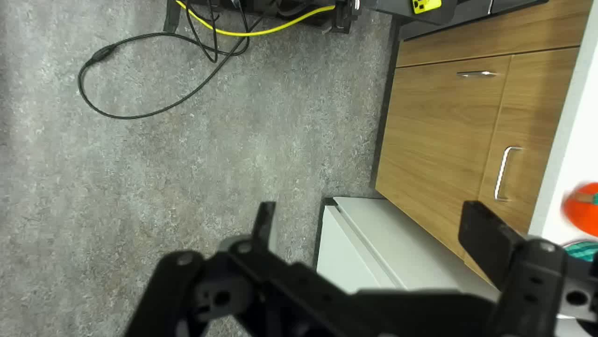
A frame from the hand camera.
The range from the camera to the spot at pixel 253,138 is 5 feet.
The spot at pixel 156,208 sits 5 feet from the camera.
From the lens, the spot at pixel 98,316 is about 5 feet away.
